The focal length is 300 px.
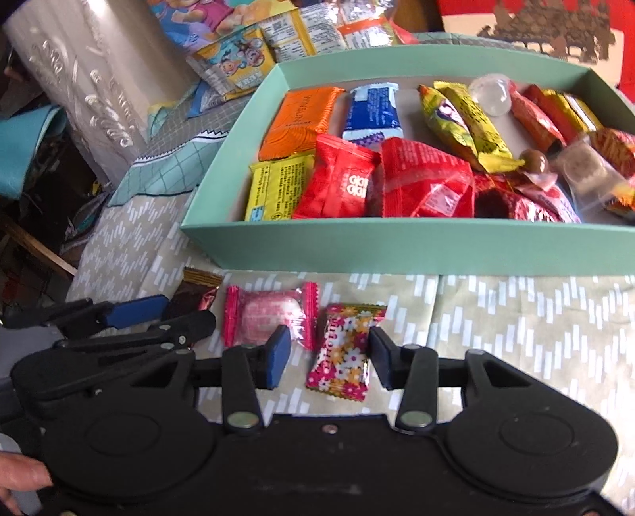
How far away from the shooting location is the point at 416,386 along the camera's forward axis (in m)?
0.07

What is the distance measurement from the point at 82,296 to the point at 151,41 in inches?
18.44

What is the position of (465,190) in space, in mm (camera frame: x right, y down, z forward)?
(86, -45, 169)

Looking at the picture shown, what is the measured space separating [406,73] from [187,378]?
329 millimetres

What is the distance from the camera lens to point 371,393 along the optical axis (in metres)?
0.15

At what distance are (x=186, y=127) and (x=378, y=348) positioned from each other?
0.44 m

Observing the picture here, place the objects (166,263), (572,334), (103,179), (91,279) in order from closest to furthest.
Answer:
1. (572,334)
2. (166,263)
3. (91,279)
4. (103,179)

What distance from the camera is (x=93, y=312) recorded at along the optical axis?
15.1cm

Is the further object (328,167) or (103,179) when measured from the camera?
(103,179)

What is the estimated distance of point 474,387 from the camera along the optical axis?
0.07m

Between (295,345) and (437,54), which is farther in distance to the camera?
(437,54)

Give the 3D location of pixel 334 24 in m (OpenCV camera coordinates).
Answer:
(0.007, -0.298, 0.283)

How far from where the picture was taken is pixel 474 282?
0.547 feet

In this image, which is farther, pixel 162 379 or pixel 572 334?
pixel 572 334

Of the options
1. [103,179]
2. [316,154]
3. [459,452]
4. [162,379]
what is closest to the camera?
[459,452]

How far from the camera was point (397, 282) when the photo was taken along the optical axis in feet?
0.58

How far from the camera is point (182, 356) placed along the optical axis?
0.08m

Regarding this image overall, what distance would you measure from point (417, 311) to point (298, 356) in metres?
0.08

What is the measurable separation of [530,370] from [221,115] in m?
0.43

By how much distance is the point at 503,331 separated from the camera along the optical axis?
14.8 centimetres

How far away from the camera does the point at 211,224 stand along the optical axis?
0.16 metres

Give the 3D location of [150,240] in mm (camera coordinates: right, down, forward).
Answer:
(-186, -23, 268)

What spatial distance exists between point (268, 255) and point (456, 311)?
0.12 metres
